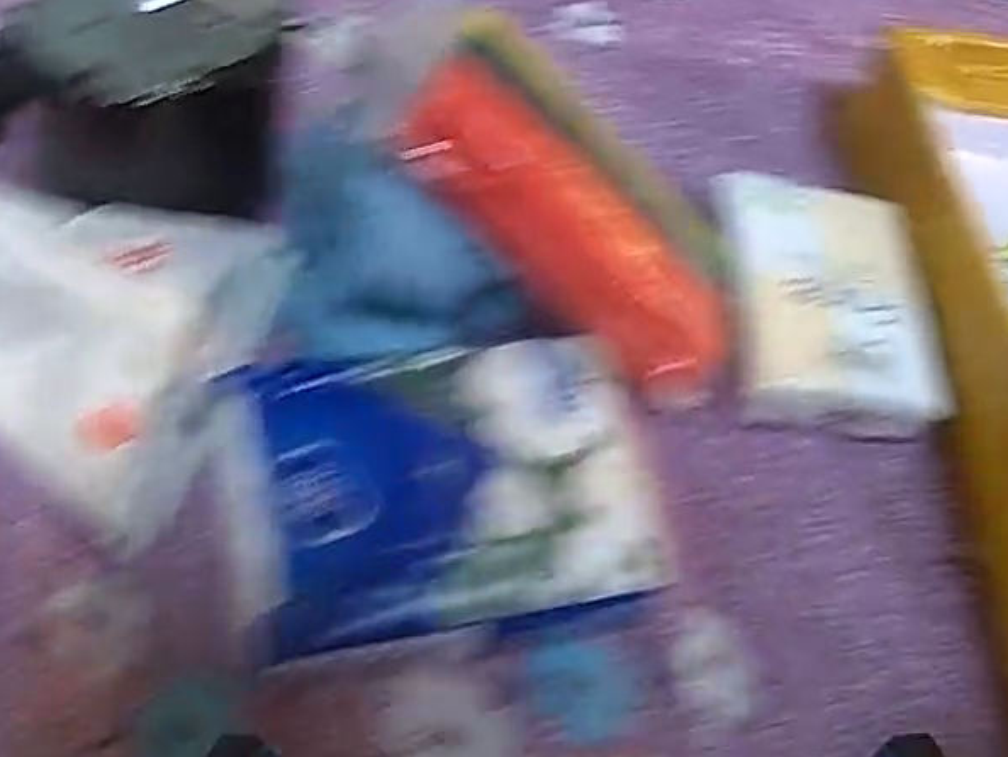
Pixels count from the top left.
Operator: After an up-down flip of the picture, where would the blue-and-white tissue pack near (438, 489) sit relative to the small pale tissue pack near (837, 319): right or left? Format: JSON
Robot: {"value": "left"}
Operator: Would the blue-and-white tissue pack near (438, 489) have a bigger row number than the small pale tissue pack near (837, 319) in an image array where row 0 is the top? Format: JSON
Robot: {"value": "yes"}
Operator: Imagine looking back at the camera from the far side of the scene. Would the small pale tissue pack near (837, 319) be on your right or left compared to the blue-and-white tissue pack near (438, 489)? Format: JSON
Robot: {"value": "left"}
